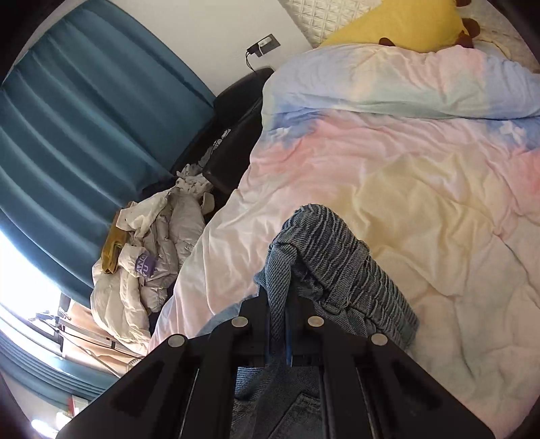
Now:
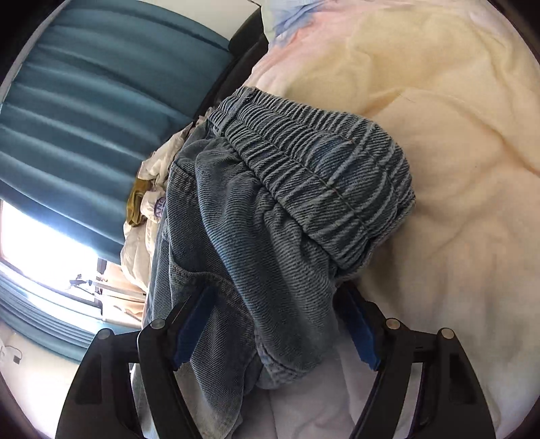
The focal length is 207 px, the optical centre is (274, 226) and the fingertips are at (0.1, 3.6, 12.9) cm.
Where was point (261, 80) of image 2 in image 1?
[275, 197]
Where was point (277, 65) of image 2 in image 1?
[292, 189]
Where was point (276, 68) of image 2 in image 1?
[292, 193]
